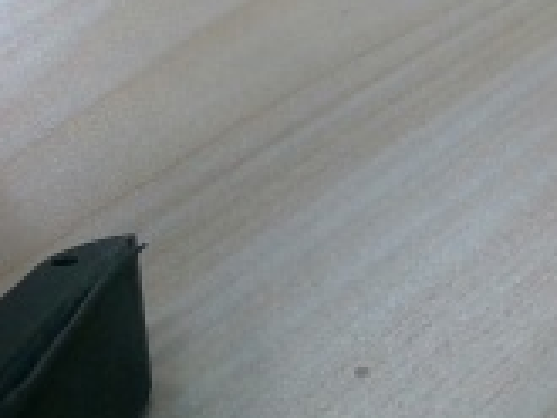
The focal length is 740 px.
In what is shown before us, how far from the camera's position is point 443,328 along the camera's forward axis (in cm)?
10.9

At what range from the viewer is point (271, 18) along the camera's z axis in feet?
0.473

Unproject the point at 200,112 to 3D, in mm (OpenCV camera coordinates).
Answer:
(-13, -17, 134)

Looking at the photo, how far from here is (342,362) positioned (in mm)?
108

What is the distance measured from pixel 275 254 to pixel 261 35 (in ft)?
0.154

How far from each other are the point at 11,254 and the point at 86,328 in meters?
0.051

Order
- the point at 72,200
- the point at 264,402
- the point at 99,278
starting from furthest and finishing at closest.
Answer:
the point at 72,200 > the point at 264,402 > the point at 99,278

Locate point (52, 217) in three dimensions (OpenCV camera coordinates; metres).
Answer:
(-0.037, 0.001, 0.125)

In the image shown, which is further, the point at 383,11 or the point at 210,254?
the point at 383,11

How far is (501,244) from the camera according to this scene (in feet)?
0.377

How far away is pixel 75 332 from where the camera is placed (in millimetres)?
75

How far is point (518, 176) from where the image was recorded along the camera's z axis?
121 mm

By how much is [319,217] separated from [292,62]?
0.034 meters

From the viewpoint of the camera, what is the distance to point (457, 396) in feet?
0.339

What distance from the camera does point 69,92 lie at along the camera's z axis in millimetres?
139

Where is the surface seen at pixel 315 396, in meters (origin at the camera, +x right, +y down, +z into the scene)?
(0.006, 0.027, 0.106)

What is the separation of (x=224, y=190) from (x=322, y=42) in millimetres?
37

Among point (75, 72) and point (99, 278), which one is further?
point (75, 72)

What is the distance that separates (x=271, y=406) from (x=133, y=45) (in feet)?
0.246

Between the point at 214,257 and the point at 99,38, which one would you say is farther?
the point at 99,38

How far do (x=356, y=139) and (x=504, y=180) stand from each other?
27 mm

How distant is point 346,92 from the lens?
0.133 m

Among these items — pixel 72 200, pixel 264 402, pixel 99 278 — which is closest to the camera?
pixel 99 278
